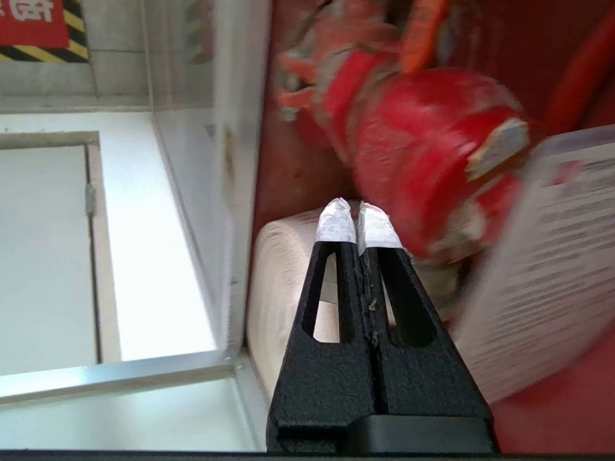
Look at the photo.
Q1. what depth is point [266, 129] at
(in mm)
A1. ~377 millimetres

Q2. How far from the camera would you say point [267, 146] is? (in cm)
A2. ~39.0 centimetres

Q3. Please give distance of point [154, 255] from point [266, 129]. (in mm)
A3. ~536 millimetres

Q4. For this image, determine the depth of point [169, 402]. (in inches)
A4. ~20.9 inches

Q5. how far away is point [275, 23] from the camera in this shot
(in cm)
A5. ~32.7 centimetres

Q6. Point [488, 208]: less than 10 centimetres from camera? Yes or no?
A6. no

